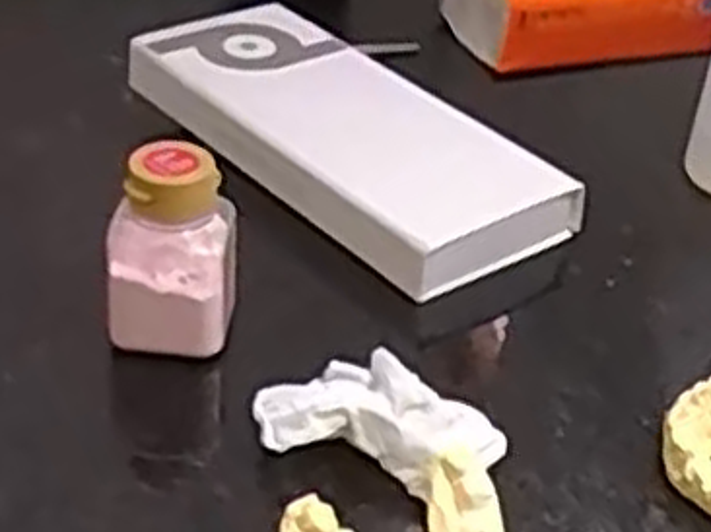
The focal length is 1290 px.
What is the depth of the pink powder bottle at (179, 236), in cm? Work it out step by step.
Edges: (175, 138), (170, 358)
True size ~ 7.8 cm
Apparent size = sqrt((175 - 170)**2 + (358 - 138)**2) = 220 px
Distance from the camera = focal length * true size / apparent size = 1290 * 7.8 / 220 = 45.7 cm
